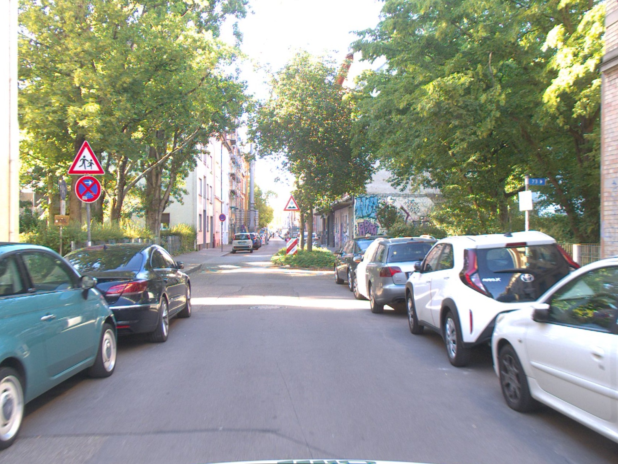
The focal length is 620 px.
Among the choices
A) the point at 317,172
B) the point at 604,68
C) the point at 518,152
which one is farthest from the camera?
the point at 317,172

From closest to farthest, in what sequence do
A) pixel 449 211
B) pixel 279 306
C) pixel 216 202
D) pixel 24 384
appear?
pixel 24 384
pixel 279 306
pixel 449 211
pixel 216 202

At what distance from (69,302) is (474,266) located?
14.8 ft

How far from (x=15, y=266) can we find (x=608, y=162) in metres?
9.85

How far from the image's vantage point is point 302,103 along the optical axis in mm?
27796

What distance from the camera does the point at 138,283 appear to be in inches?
328

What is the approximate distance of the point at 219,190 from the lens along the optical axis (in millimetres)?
67755

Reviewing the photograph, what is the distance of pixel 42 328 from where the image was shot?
17.2 ft

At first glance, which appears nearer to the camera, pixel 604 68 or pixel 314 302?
pixel 604 68

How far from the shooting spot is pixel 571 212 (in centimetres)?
1704

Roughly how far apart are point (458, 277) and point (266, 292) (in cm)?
918

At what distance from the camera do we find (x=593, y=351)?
14.5 feet

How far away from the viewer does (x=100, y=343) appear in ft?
21.3

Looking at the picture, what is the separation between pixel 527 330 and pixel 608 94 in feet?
23.7

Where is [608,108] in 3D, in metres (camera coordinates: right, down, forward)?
(5.28, -2.06, 11.09)

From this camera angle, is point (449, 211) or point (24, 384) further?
point (449, 211)

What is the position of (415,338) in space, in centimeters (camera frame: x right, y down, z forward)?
(160, 153, 948)

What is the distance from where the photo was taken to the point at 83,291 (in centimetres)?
630

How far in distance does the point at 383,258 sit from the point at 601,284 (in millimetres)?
7935

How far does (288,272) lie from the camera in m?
24.5

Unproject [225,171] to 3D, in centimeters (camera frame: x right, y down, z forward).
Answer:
(-1002, -693, 7450)

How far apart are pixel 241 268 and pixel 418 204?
22.9m
